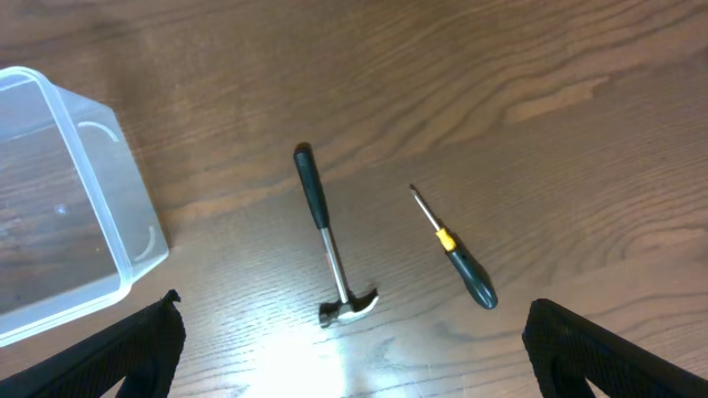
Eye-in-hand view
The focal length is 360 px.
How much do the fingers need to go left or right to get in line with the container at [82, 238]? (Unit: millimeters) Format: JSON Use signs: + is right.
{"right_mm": -274}
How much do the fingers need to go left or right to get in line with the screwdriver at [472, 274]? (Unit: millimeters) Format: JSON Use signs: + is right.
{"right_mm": 124}
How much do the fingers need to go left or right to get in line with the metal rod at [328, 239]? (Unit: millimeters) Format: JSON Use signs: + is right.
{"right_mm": -25}
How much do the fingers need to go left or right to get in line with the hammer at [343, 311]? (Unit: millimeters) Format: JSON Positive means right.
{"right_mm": -9}
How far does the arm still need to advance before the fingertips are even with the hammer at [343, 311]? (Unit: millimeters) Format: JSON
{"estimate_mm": 219}
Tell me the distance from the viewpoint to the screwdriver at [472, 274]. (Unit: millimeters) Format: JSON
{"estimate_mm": 369}
